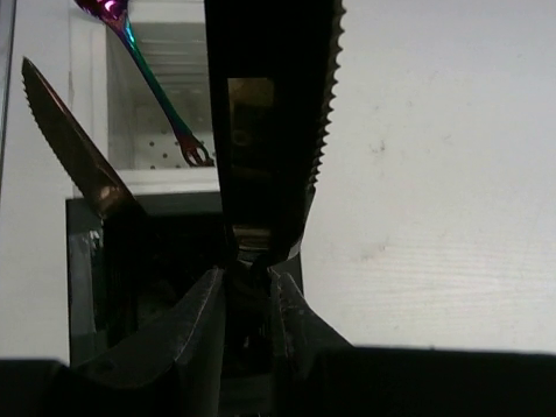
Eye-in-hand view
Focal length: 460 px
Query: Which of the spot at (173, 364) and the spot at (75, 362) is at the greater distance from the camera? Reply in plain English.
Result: Of the spot at (173, 364) and the spot at (75, 362), the more distant from the viewpoint is the spot at (75, 362).
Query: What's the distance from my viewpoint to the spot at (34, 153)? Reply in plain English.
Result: The picture puts the spot at (34, 153) at a depth of 327 mm.
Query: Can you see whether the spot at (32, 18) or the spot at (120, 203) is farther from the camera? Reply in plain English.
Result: Of the spot at (32, 18) and the spot at (120, 203), the more remote from the camera is the spot at (32, 18).
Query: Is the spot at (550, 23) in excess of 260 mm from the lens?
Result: yes
